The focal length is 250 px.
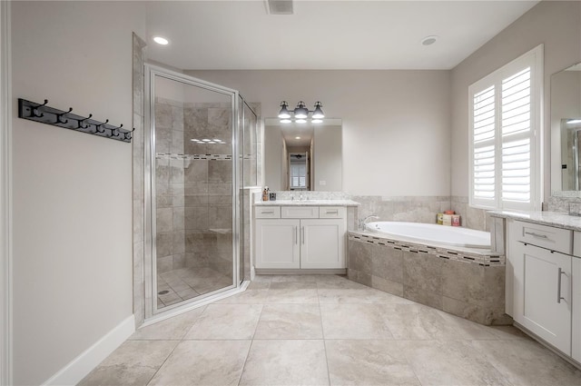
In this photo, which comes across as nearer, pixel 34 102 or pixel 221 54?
pixel 34 102

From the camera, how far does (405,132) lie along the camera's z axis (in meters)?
3.42

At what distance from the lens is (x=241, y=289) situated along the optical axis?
262 centimetres

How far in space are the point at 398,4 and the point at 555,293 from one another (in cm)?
244

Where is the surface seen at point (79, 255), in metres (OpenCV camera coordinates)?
(-1.19, 0.35, 1.39)

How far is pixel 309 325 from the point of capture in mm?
1920

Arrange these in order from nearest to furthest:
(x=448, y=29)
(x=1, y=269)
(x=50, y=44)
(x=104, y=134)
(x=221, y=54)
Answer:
(x=1, y=269)
(x=50, y=44)
(x=104, y=134)
(x=448, y=29)
(x=221, y=54)

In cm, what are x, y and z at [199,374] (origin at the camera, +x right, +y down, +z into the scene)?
(-52, 104, 142)

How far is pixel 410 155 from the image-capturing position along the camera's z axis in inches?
135

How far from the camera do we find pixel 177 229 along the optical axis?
8.69 ft

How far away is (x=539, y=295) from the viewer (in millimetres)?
1600

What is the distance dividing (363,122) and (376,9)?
1405mm

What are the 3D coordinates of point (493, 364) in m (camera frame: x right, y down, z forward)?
(1.23, 1.04, 1.50)

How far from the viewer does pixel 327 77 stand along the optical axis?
11.2 feet

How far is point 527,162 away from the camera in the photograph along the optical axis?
7.53ft

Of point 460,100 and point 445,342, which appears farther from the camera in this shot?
point 460,100

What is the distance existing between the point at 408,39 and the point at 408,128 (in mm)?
1126

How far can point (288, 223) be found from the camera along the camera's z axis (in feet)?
9.73

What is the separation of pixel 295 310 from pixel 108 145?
6.24ft

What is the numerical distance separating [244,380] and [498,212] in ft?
6.99

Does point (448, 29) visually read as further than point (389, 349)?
Yes

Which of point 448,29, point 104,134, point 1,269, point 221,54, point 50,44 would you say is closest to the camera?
point 1,269

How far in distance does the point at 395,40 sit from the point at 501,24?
0.98 m
